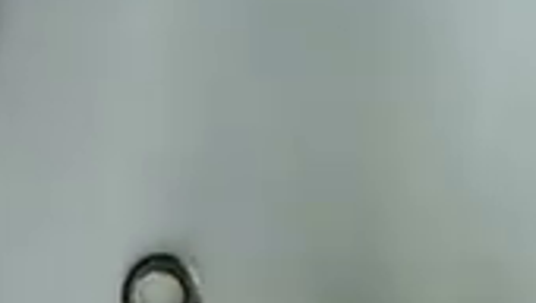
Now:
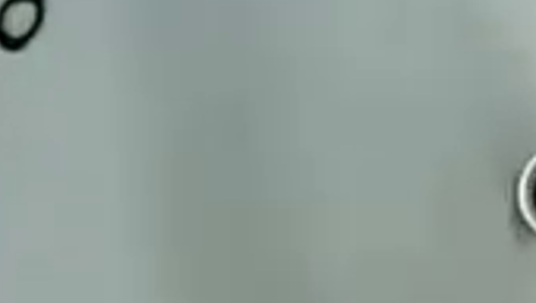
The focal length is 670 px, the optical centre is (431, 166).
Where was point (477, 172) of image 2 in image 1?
out of view
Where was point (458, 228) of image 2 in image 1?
out of view
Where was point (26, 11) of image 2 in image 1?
[166, 288]
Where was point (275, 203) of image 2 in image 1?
out of view
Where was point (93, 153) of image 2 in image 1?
out of view
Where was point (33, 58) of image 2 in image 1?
out of view
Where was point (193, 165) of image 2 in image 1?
out of view
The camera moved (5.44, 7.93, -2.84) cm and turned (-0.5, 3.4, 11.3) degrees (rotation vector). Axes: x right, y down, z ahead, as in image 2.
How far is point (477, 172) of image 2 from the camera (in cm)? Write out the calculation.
Same point in image 1: out of view, so can't triangulate
Estimated depth: about 15.0 cm
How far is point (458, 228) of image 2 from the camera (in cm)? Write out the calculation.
Same point in image 1: out of view, so can't triangulate
Estimated depth: about 14.8 cm
